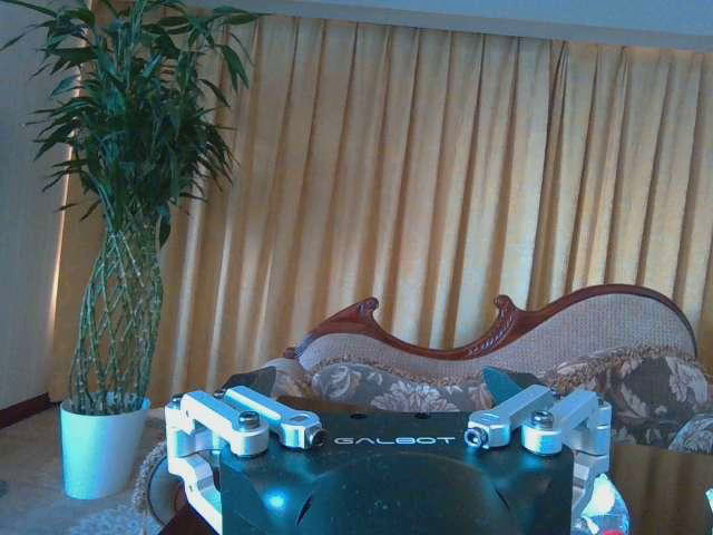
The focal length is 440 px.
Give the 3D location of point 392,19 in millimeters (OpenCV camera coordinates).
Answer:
(183, -1343, 2318)

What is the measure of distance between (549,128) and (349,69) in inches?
44.75

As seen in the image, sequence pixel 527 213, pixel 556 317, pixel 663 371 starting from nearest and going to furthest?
pixel 663 371 < pixel 556 317 < pixel 527 213

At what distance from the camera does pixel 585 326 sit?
1.787m

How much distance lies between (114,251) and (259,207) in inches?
33.22

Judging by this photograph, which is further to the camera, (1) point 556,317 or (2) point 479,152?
(2) point 479,152

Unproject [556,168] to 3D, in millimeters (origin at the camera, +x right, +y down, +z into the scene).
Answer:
(1076, -563, 2375)

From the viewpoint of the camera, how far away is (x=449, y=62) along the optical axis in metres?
2.381

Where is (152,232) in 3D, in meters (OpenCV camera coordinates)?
(-0.873, -0.170, 1.855)

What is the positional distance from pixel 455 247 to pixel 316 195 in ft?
2.653

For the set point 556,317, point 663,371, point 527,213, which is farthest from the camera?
point 527,213

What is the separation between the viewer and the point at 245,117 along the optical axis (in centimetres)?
244.5

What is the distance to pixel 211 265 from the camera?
2462mm

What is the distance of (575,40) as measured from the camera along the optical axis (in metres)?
2.326

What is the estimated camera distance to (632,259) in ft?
7.763

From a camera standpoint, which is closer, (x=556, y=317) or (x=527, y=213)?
(x=556, y=317)

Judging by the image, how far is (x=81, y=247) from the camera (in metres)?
2.461

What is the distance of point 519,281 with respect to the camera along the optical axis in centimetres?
231.9

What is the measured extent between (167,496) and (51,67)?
2337 millimetres

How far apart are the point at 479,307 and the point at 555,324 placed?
1.864ft

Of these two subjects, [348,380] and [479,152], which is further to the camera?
[479,152]

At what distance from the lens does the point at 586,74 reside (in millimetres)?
2363

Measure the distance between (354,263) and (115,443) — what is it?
137.7 centimetres
